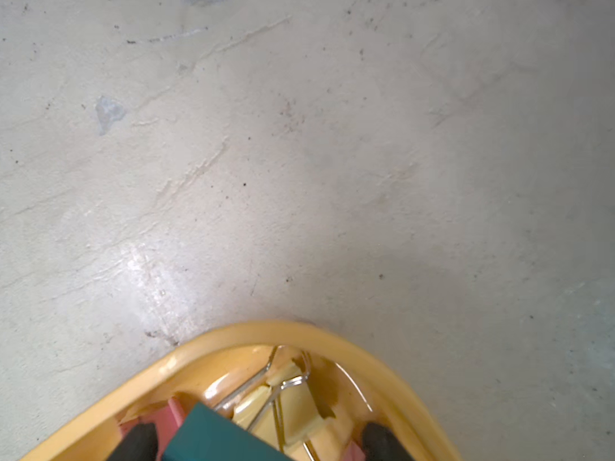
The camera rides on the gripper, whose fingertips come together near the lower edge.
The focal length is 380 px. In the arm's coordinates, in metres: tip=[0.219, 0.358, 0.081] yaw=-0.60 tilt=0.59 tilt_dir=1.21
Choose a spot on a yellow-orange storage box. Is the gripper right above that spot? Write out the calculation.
Yellow-orange storage box: pixel (75, 444)
Going straight down, the gripper lands at: (283, 388)
Error right in the picture ≈ -0.057 m
Error up in the picture ≈ -0.005 m
Picture right, in the arm's axes = (cos(yaw), sin(yaw)) = (cos(-0.60), sin(-0.60)) = (0.825, -0.565)
Picture up, in the arm's axes = (-sin(yaw), cos(yaw)) = (0.565, 0.825)
Move = error right × picture right + error up × picture up = -0.057 × (0.825, -0.565) + (-0.005) × (0.565, 0.825) = (-0.050, 0.028) m
Target = tip + move = (0.219, 0.358) + (-0.050, 0.028) = (0.169, 0.386) m
Length of the move = √((-0.050)² + 0.028²) = 0.057 m
Lined up (within 0.02 m)? 0.057 ≥ 0.02, so no
